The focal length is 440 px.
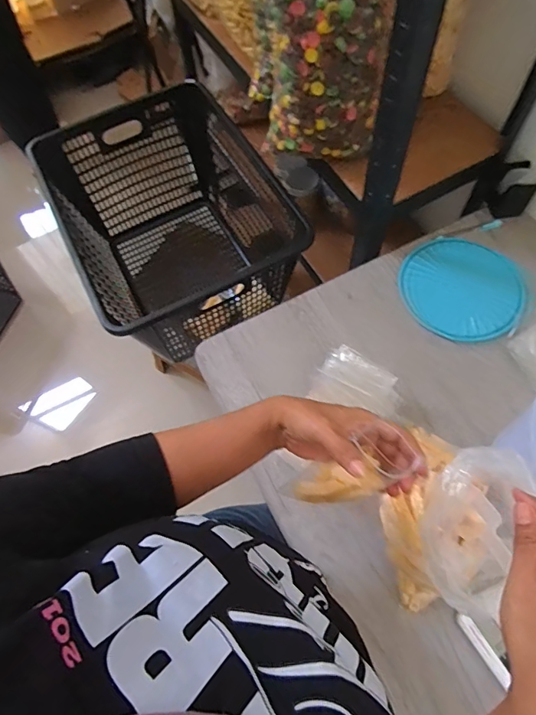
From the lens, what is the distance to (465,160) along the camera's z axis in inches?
34.19

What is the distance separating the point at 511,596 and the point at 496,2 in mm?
863

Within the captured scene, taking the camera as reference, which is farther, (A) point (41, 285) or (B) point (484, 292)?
(A) point (41, 285)

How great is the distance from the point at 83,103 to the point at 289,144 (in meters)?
1.829

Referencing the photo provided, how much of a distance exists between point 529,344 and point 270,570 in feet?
1.920

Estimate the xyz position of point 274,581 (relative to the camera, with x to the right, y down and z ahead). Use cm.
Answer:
(0.4, 15.3, 29.8)

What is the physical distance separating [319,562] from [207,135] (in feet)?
3.574

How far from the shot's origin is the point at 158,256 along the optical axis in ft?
3.969

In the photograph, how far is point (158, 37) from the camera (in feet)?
7.199

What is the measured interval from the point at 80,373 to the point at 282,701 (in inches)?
78.92

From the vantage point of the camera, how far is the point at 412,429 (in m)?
0.667

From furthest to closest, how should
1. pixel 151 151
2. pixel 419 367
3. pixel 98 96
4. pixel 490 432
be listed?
pixel 98 96
pixel 151 151
pixel 419 367
pixel 490 432

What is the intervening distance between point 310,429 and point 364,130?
1.900ft

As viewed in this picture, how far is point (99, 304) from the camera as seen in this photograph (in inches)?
31.31

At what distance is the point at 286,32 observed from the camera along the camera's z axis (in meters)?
0.615

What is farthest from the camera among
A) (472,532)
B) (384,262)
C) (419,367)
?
(384,262)

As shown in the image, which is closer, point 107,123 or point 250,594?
point 250,594

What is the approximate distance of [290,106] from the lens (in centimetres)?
70.3

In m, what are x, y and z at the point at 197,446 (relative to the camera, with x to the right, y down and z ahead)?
(-0.070, 0.088, 0.430)

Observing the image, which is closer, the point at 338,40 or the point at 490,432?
the point at 338,40

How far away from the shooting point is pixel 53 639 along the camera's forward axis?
0.187 meters

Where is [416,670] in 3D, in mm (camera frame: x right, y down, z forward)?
(196, 412, 575)

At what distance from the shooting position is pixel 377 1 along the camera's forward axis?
566mm
